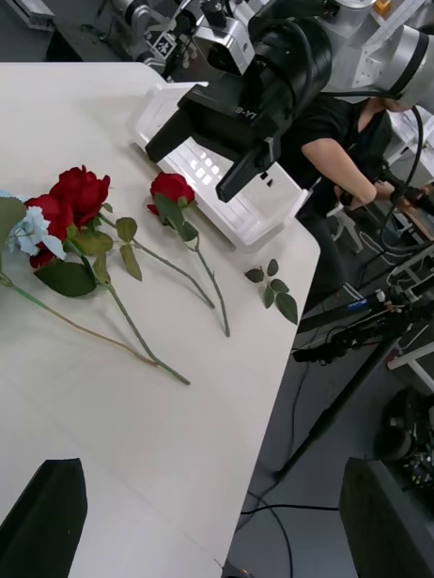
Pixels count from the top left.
Question: Which has the lower depth value, point x=76, y=343 or point x=350, y=567?
[A] point x=76, y=343 [B] point x=350, y=567
Answer: A

Question: Is point x=391, y=291 farther from the camera than point x=24, y=222, or is it the other way around?
[A] point x=24, y=222 [B] point x=391, y=291
Answer: B

Question: Find the depth of point x=180, y=299.
[A] 36.0 centimetres [B] 59.2 centimetres
Answer: B

Question: Is point x=304, y=492 further back in the scene than point x=97, y=504?
[A] No [B] Yes
Answer: B

